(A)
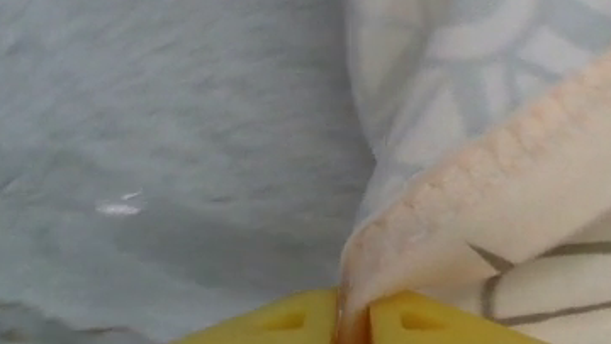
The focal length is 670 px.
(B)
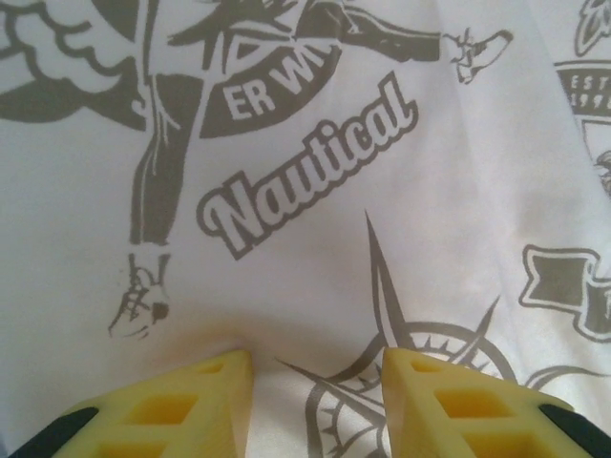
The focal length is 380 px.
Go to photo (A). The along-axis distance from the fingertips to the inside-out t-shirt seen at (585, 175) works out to 1.8 cm.
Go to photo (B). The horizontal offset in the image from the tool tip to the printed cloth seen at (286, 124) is 0.8 cm left.
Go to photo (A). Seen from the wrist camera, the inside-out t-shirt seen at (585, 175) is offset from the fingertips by 3.7 cm right.
